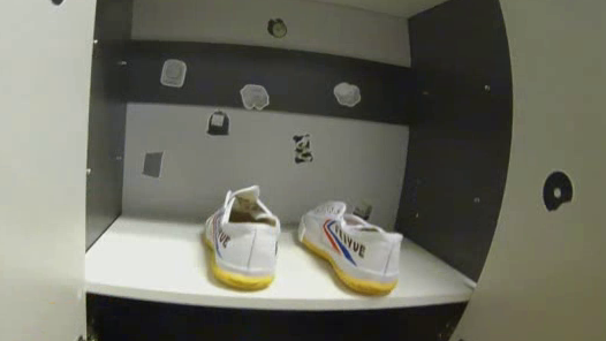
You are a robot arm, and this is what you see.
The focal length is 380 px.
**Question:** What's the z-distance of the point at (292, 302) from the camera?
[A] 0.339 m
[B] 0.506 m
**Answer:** [A]

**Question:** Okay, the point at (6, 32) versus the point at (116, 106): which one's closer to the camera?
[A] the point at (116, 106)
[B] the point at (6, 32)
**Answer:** [B]

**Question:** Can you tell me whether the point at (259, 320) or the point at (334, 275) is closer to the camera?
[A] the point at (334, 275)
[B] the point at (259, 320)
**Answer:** [A]

